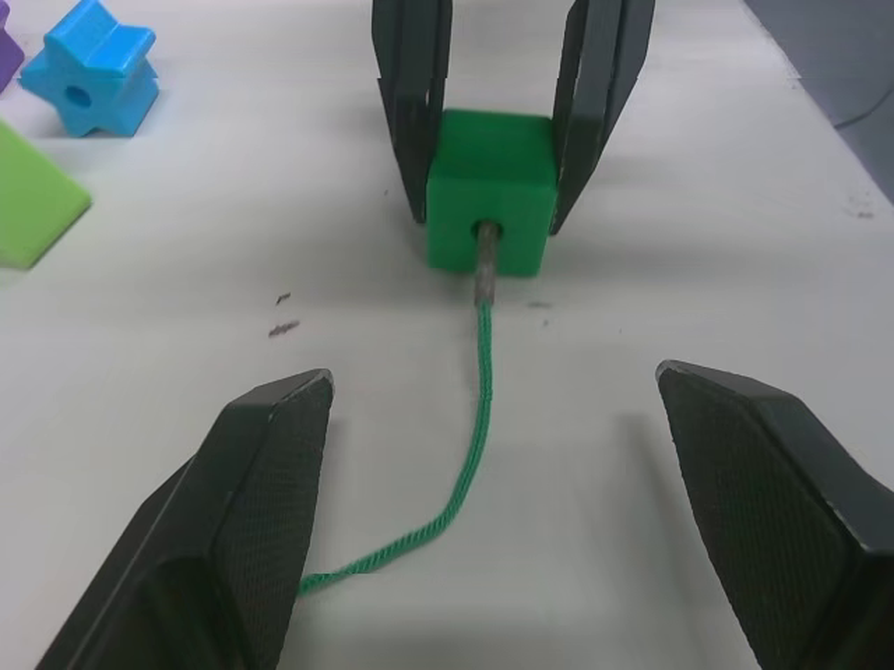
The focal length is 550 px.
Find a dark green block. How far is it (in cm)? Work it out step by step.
Position in the image: (495, 164)
Edges: (427, 188), (557, 197)
Span in the image = √((557 − 427)² + (197 − 188)²) = 130 px
True span ≈ 2.8 cm
Distance = focal length × true span ÷ span in the image = 550 × 2.8 ÷ 130 = 11.8 cm
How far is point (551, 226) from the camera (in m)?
0.129
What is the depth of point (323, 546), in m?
0.101
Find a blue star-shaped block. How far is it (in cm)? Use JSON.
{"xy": [91, 70], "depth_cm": 16.7}
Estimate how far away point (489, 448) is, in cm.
11.1
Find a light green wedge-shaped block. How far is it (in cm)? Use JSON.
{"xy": [42, 201], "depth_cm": 15.1}
